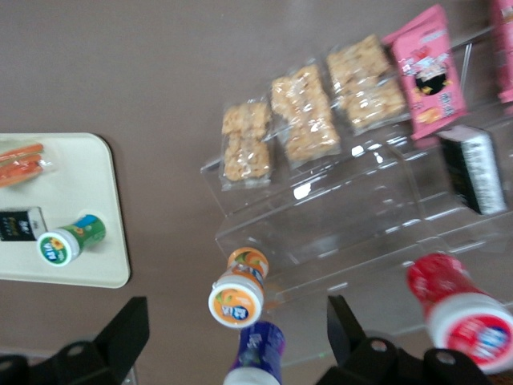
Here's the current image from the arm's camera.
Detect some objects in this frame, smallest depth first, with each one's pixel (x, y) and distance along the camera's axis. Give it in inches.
1. red and white bottle: [459, 315], 8.4 in
2. orange and white bottle: [236, 300], 12.2 in
3. pink snack packet: [421, 49], 12.3 in
4. wrapped cracker bar: [364, 87], 13.9 in
5. wrapped cracker bar: [300, 98], 14.7 in
6. wrapped cracker bar: [246, 151], 15.3 in
7. clear plastic tray: [350, 224], 17.3 in
8. white tray: [82, 181], 19.4 in

